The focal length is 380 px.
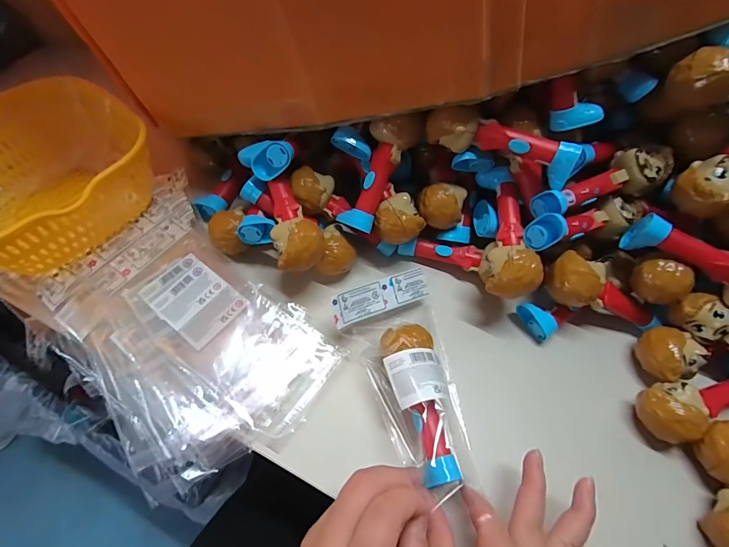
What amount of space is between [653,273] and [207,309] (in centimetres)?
39.1

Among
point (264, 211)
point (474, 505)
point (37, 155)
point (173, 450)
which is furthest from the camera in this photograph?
point (37, 155)

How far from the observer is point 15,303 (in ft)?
1.13

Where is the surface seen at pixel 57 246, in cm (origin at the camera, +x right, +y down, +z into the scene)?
(-26.4, -2.3, 32.1)

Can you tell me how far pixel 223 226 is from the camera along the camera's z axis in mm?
354

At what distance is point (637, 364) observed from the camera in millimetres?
349

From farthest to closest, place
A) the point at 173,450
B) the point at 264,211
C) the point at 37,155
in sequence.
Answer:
the point at 37,155
the point at 264,211
the point at 173,450

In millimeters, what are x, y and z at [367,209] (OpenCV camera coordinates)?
(3, -58, 342)

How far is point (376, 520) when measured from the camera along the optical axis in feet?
0.68

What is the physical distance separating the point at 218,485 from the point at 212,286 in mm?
427

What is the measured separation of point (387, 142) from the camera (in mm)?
333

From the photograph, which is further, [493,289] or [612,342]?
[612,342]

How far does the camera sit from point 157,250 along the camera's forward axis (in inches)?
14.49

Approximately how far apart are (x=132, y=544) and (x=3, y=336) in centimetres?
54.7

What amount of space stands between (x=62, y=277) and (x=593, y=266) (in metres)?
0.48

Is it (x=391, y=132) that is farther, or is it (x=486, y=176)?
(x=486, y=176)

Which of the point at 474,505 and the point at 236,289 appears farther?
the point at 236,289

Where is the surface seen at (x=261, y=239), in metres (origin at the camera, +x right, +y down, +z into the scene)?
(-0.097, -0.032, 0.351)

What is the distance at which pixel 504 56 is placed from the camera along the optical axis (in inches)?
10.58

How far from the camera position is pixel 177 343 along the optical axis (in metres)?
0.33

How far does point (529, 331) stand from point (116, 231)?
1.363 ft

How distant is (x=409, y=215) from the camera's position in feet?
1.14

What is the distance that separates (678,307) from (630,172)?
0.12 m
